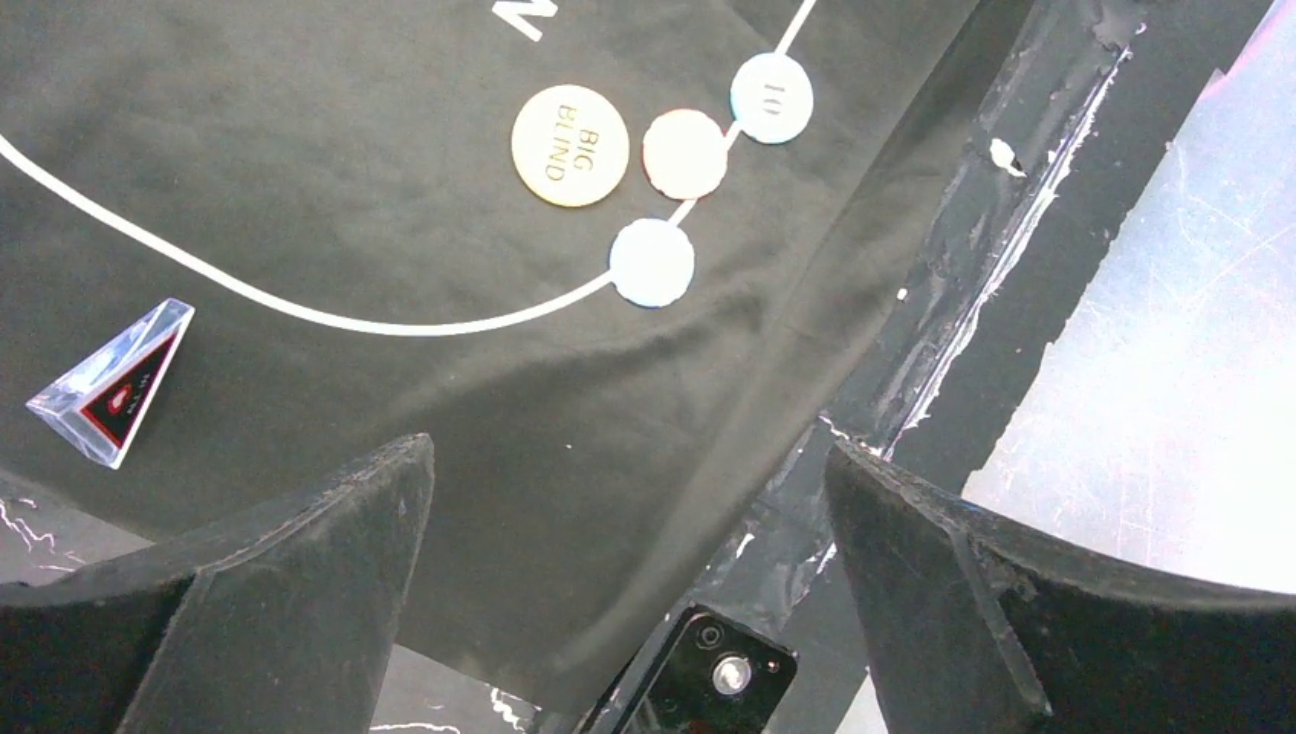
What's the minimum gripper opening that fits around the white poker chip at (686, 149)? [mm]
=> 39 millimeters
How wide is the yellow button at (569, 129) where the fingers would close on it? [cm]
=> 5.0 centimeters
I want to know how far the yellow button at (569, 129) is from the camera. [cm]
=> 28.4 centimeters
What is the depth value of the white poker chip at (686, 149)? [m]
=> 0.298 meters
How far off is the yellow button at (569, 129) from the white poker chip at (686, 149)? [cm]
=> 5.4 centimeters
